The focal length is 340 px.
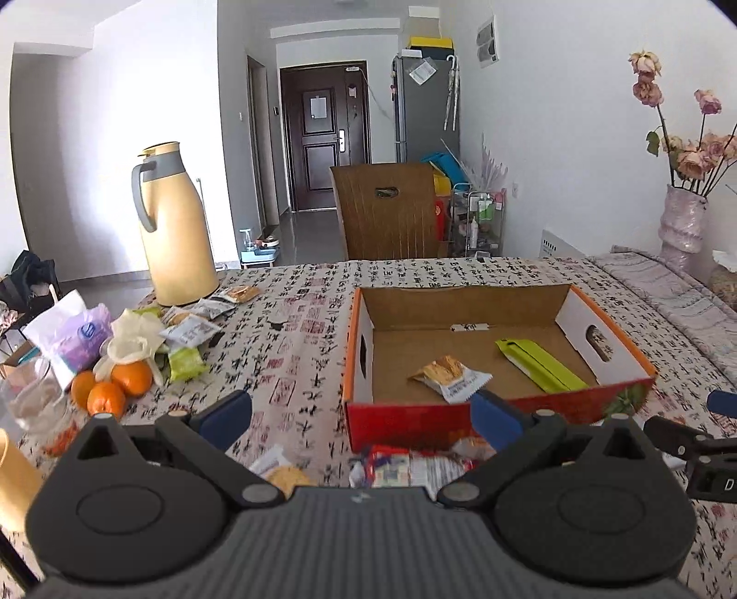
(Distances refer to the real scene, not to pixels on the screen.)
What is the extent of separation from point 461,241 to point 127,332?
2.029 m

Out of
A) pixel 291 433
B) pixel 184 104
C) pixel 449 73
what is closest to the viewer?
pixel 291 433

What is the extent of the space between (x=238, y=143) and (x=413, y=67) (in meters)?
1.666

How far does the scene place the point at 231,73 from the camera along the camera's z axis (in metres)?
2.281

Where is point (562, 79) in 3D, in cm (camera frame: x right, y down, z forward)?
(87.8, -100.7, 106.9)

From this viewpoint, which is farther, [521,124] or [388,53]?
[388,53]

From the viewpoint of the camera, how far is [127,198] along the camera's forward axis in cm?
239.3

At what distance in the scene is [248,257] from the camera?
2746 millimetres

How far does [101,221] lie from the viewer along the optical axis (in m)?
2.461

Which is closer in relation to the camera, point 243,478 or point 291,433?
point 243,478

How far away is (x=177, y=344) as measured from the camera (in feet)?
1.414

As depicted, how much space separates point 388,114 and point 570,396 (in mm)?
4637

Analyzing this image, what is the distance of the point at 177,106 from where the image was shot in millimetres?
2086

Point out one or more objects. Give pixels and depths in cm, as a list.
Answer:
- yellow thermos (177, 226): 54.1 cm
- green bar packet (539, 366): 35.8 cm
- plastic bag (69, 337): 34.2 cm
- small cake packet (453, 375): 37.0 cm
- open cardboard box (612, 346): 33.4 cm

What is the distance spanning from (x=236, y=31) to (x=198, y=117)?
1.052m

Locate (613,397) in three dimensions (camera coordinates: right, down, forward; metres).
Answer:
(0.243, 0.086, 0.260)

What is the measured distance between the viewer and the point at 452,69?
2.403 metres

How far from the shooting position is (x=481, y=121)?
2137 millimetres
